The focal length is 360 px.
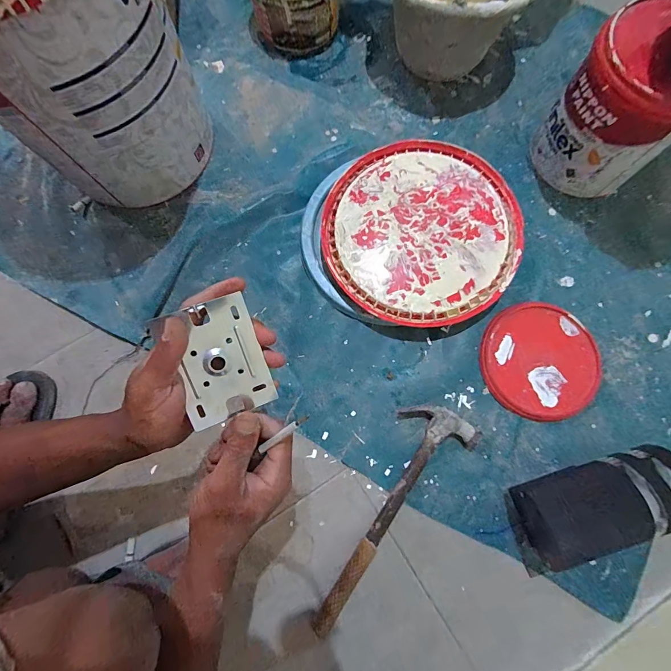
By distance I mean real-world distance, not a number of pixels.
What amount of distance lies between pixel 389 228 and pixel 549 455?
16.50 inches

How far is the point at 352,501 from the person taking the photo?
516mm

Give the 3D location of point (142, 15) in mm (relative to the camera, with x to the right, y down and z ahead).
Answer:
(-223, -369, 410)

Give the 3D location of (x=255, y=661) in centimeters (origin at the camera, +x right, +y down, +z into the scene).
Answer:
(-10.5, 42.9, 46.8)

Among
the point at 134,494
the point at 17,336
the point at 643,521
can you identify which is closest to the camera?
the point at 643,521

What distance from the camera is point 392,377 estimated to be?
0.554 meters

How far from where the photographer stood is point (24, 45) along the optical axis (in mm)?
346

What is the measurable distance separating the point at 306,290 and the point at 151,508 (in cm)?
40.0

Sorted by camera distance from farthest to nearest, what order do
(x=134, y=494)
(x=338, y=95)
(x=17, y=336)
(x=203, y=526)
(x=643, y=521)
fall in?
1. (x=338, y=95)
2. (x=17, y=336)
3. (x=134, y=494)
4. (x=643, y=521)
5. (x=203, y=526)

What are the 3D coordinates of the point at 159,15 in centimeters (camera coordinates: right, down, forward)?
(-22.1, -40.2, 44.6)

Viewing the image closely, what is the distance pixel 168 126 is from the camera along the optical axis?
0.521m

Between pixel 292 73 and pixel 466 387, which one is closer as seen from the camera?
pixel 466 387

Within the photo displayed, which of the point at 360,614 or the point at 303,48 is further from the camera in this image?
the point at 303,48

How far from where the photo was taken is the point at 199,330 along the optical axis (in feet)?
0.999

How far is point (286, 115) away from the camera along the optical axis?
0.660 m

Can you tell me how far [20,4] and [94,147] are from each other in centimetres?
17.9

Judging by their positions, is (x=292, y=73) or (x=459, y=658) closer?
(x=459, y=658)

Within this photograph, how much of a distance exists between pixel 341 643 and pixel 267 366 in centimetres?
42.1

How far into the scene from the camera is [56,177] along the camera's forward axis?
62.6cm

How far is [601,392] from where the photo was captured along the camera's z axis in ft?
1.788

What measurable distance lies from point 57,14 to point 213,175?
0.987ft

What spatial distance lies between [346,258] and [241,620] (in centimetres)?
53.2

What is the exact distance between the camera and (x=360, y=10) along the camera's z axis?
73.3 centimetres
